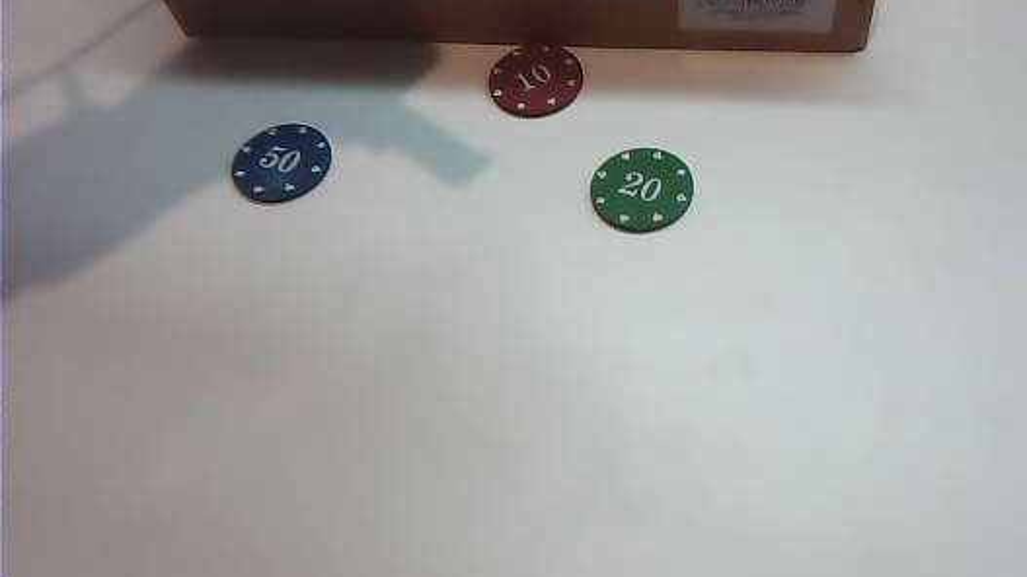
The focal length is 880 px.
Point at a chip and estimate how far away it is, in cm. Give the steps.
Position in the image: (536, 78)
Opposite edges: (488, 81), (583, 81)
Size in pixels = 583 - 488 = 95 px
True size ≈ 3.9 cm
Depth = focal length · true size / size in pixels = 880 · 3.9 / 95 = 36.1 cm
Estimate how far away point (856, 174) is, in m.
0.328
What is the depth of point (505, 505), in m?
0.272
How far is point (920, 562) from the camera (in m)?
0.255
